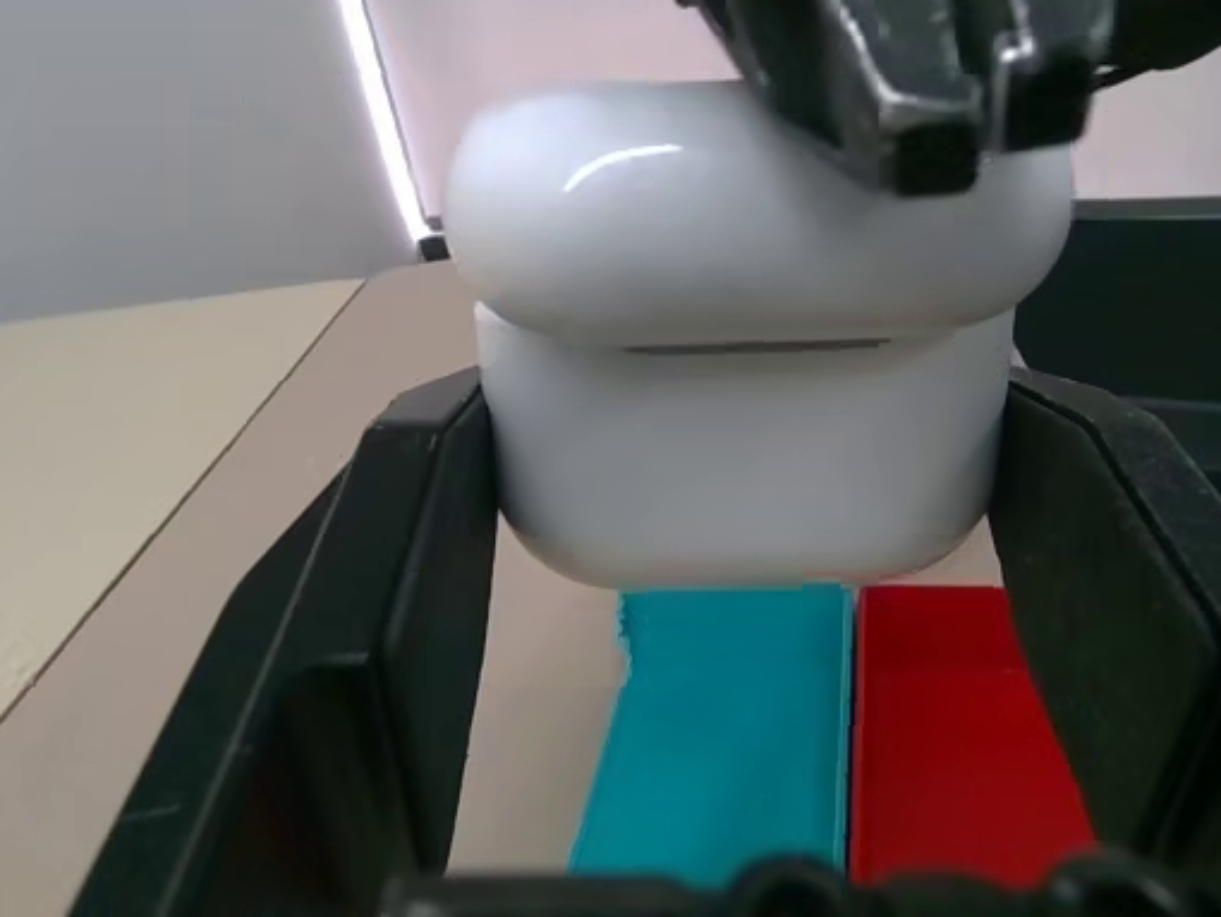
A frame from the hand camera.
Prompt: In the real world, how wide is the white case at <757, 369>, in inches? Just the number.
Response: 1.9

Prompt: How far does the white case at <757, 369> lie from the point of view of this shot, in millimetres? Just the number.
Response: 84

